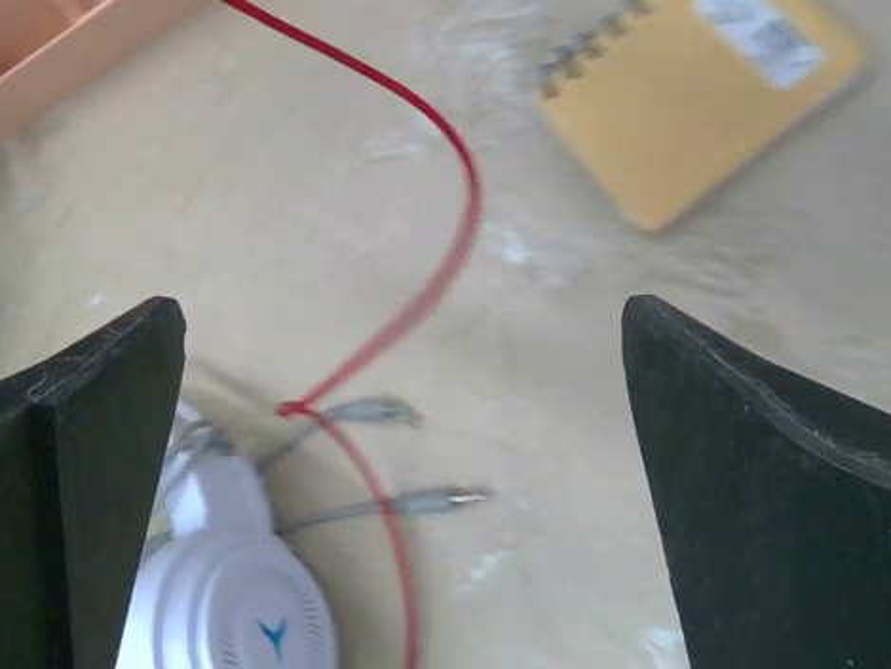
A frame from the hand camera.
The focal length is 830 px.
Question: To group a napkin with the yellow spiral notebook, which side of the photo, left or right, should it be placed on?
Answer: right

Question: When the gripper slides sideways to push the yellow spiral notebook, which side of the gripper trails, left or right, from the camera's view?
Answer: left

